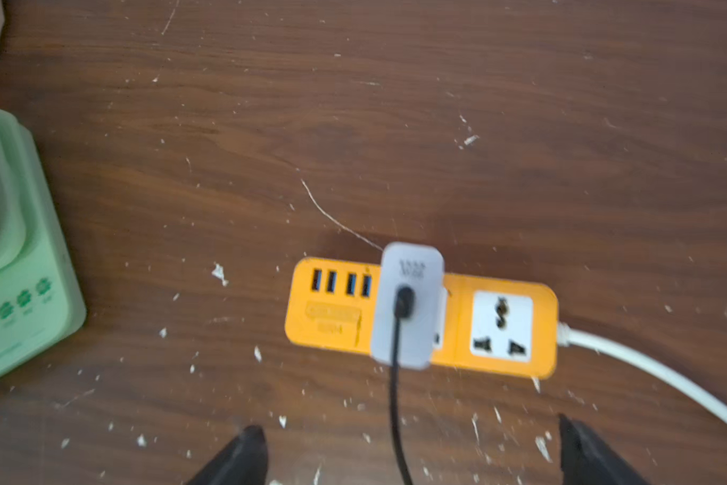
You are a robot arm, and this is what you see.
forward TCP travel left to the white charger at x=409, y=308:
0.069 m.
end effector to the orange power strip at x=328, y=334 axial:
0.107 m.
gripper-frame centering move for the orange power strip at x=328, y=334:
Left by 0.050 m and down by 0.054 m.
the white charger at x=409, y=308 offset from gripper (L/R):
Left by 0.003 m.
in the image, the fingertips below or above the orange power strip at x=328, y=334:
Below.
